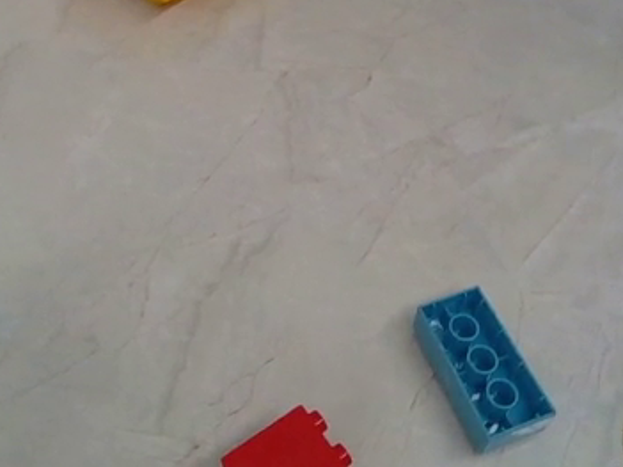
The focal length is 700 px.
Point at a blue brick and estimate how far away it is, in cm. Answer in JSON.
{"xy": [501, 405], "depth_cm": 28.5}
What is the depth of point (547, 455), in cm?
29.3
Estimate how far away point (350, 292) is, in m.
0.346
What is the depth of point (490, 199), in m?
0.381
